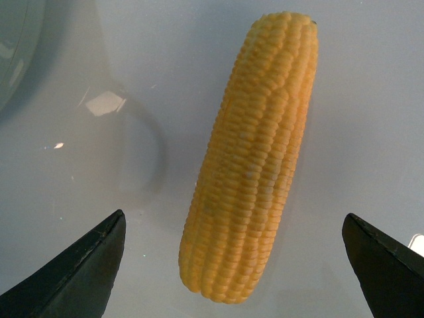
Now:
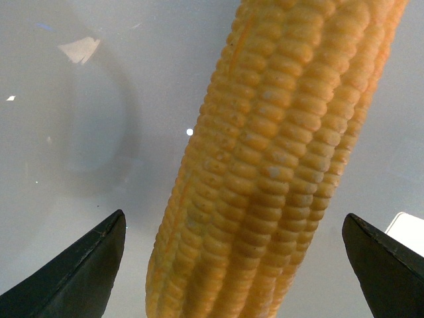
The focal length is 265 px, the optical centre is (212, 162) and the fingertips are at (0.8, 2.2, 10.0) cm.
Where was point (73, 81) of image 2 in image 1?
[123, 126]
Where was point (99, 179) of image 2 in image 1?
[142, 195]
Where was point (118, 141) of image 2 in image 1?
[153, 169]
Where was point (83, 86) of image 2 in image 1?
[129, 130]
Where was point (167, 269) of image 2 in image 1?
[193, 241]
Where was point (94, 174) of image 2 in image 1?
[137, 192]
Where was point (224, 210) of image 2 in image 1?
[224, 199]
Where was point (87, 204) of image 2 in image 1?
[133, 213]
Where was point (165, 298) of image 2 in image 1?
[193, 259]
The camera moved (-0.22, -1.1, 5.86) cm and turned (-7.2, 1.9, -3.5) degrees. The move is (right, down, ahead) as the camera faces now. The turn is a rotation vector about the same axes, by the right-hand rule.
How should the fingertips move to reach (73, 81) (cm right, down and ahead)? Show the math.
Match in image 1: (123, 126)
Lens distortion: small
With the camera's turn undone = (123, 126) rotated by (7.2, -1.9, 3.5) degrees = (114, 85)
Shift in x = 114 - 73 = 41 px
Pixels from centre = 114 - 212 = -98 px
Depth = (focal length · move right - pixels from centre · move ahead) / shift = (265 · (-0.22) - (-98) · 5.86) / 41 = (-58.3 - (-574.28)) / 41 = 515.98 / 41 = 12.6 cm
Right of the camera = (x - centre x) · depth / focal length = (73 - 212) · 12.6 / 265 = -6.6 cm
Down from the camera = (y - centre y) · depth / focal length = (81 - 162) · 12.6 / 265 = -3.9 cm
From the fingertips = (right, down, depth) - fingertips = (-6.6, -3.9, 12.6) - (0.8, 2.2, 10.0) = (-7.4, -6.1, 2.6) cm
Would closing now pinch that exact spot? no
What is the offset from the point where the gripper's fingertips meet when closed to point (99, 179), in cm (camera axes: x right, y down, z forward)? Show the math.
Match in image 1: (142, 195)
Lens distortion: small
With the camera's turn undone = (142, 195) rotated by (7.2, -1.9, 3.5) degrees = (132, 157)
Shift in x = 132 - 99 = 33 px
Pixels from centre = 132 - 212 = -80 px
Depth = (focal length · move right - pixels from centre · move ahead) / shift = (265 · (-0.22) - (-80) · 5.86) / 33 = (-58.3 - (-468.8)) / 33 = 410.5 / 33 = 12.4 cm
Right of the camera = (x - centre x) · depth / focal length = (99 - 212) · 12.4 / 265 = -5.3 cm
Down from the camera = (y - centre y) · depth / focal length = (179 - 162) · 12.4 / 265 = 0.8 cm
From the fingertips = (right, down, depth) - fingertips = (-5.3, 0.8, 12.4) - (0.8, 2.2, 10.0) = (-6.1, -1.4, 2.4) cm
Would closing now pinch that exact spot? no
